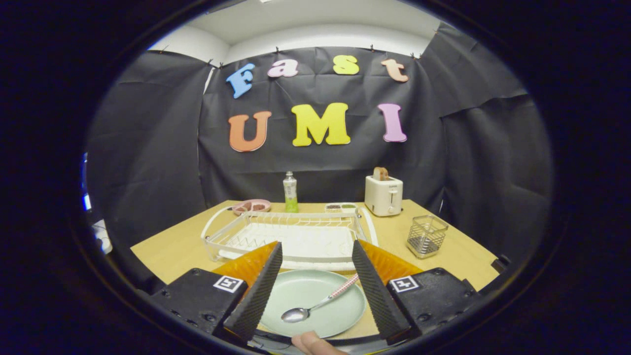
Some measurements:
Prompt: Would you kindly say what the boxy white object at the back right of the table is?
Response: A toaster

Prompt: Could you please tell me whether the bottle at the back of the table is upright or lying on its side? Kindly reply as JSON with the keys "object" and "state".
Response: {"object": "bottle", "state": "upright"}

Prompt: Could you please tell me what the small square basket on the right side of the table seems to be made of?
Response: It seems to be made of metal wire.

Prompt: Find the depth of the small divided tray seen at (341, 207).
Response: about 0.771 metres

Prompt: Is the surface at (316, 135) further away from the camera than the white dish rack seen at (291, 236)? True or false?
Response: true

Prompt: Which one is more in the foreground, the green bottle seen at (290, 192) or the white toaster seen at (384, 195)?
Response: the white toaster

Prompt: How far away does the pale green plate seen at (315, 295) sit from the point where this was shot?
Response: about 0.227 metres

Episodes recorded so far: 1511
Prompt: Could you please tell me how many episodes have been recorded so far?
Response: So far, 1511 episodes have been recorded.

